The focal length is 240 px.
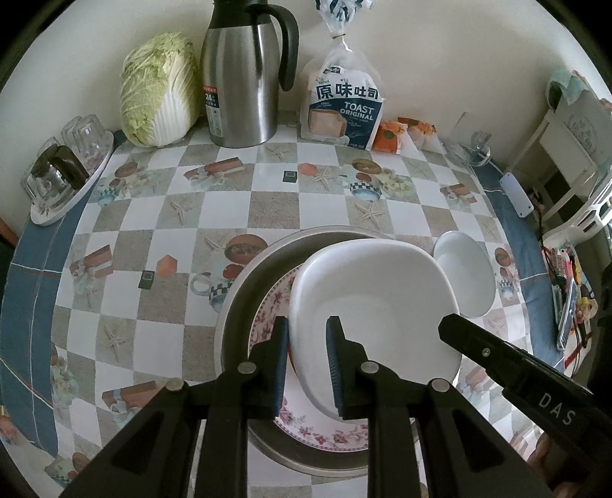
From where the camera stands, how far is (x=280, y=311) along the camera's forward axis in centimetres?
20.5

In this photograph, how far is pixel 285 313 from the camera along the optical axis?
20.9cm

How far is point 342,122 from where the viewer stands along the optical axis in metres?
0.336

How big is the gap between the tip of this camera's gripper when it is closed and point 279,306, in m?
0.076

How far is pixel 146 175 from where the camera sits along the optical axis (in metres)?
0.311

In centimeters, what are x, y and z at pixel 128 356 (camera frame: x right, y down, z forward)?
(-20.6, 10.9, 20.1)

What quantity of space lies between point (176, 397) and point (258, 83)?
0.374m

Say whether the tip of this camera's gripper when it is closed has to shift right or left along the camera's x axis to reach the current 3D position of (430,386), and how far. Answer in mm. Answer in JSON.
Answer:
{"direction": "right", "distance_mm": 44}

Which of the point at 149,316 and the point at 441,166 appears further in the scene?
the point at 441,166

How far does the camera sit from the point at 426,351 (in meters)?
0.145

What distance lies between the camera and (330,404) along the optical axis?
105mm

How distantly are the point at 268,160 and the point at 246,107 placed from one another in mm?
96

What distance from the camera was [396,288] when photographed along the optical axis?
0.167m

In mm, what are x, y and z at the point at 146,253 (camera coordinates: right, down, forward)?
(-209, -13, 258)

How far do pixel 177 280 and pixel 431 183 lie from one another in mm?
444

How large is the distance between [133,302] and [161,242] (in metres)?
0.087

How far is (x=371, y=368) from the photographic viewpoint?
0.251 feet

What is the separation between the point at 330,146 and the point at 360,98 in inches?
4.29

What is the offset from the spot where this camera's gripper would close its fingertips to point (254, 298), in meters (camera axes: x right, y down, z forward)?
(-0.042, -0.005, 0.062)

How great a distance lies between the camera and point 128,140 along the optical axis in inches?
13.65

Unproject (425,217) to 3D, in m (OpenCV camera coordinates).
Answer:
(0.193, -0.072, 0.335)

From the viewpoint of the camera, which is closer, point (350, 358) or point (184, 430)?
point (184, 430)

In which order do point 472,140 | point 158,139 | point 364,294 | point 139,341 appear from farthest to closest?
point 472,140, point 158,139, point 139,341, point 364,294

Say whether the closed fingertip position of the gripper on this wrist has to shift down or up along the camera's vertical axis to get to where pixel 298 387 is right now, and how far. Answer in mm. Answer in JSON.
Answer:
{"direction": "down", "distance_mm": 75}

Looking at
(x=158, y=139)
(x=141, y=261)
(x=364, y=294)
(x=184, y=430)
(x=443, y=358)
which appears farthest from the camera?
(x=158, y=139)

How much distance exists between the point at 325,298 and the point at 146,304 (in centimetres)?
21.7
